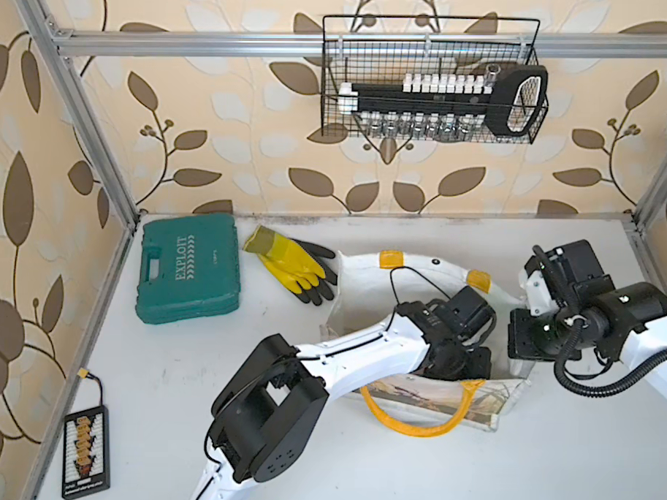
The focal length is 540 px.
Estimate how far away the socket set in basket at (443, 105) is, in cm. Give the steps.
Endpoints: (443, 73), (443, 137)
Actual size ~ 10.4 cm
Size in pixels = 137 - 73 = 64 px
Depth = focal length * actual size / size in pixels = 540 * 10.4 / 64 = 87.8 cm
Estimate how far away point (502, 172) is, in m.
1.17
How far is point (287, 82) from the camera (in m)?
1.01
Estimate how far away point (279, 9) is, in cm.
90.8
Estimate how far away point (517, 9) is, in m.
0.91
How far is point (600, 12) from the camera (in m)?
0.91
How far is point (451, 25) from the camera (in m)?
0.92
